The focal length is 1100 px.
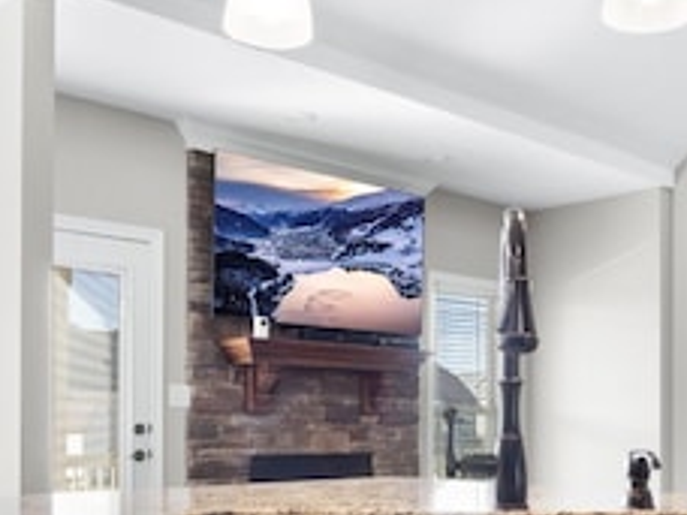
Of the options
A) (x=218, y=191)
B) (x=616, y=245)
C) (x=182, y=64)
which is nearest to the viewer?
(x=182, y=64)

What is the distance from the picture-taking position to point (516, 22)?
4.66 metres

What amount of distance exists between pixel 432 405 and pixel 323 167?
1498mm

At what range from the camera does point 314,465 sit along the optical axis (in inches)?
219

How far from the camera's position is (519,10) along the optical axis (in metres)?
4.59

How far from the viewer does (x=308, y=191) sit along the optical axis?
553 centimetres

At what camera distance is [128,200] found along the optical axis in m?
5.05

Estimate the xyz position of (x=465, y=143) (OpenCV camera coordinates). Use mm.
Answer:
(597, -555, 5339)

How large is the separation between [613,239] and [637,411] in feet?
3.33

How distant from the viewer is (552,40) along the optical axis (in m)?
4.83

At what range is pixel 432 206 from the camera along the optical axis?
247 inches

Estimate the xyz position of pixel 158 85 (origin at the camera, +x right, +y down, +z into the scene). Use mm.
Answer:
(-724, -693, 4701)

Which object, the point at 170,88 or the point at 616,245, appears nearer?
the point at 170,88

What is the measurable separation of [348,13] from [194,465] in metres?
2.15

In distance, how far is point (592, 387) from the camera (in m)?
6.31

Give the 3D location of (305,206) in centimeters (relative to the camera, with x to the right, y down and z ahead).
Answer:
(-17, -25, 552)

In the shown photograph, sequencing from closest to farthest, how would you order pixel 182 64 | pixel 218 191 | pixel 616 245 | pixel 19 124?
pixel 19 124 < pixel 182 64 < pixel 218 191 < pixel 616 245

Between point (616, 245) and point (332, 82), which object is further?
point (616, 245)

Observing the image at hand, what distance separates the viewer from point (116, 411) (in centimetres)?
496

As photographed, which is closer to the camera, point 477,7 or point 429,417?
point 477,7

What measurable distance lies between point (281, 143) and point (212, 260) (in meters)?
0.68

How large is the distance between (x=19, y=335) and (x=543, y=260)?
3.97 meters

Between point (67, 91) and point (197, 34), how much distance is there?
3.17 feet
